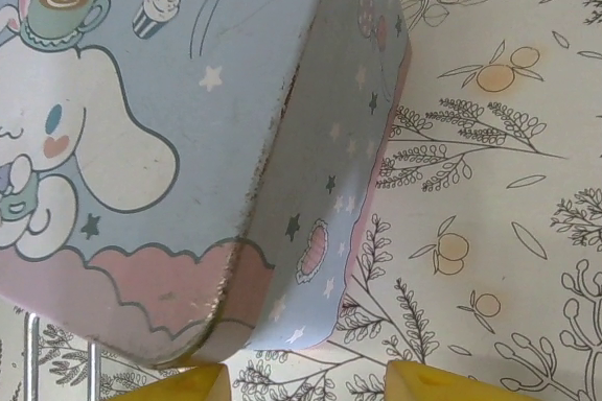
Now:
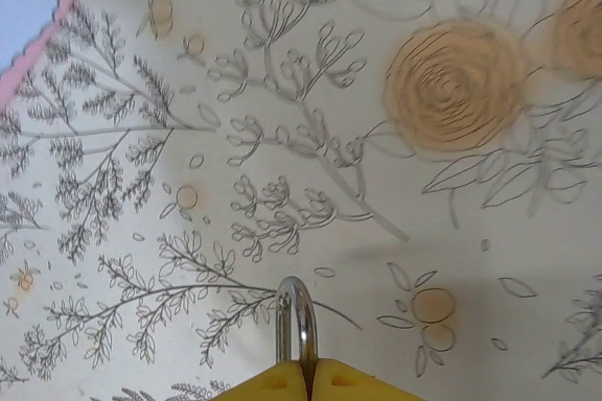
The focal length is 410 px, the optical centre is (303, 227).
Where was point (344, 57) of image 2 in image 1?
out of view
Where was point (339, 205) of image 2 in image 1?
out of view
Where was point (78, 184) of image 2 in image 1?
[270, 382]
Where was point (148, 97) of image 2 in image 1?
[402, 333]
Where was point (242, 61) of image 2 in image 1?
[551, 354]
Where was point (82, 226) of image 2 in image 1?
out of view
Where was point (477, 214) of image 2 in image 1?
out of view
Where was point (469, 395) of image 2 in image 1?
out of view
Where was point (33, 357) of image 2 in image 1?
out of view
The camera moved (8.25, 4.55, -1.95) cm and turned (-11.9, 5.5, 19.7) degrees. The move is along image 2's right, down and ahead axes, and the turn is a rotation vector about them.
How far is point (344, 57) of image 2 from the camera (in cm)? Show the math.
Same point in image 1: out of view, so can't triangulate
Estimated depth ≈ 12.9 cm
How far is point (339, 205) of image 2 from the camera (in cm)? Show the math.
Same point in image 1: out of view, so can't triangulate
Estimated depth ≈ 13.3 cm
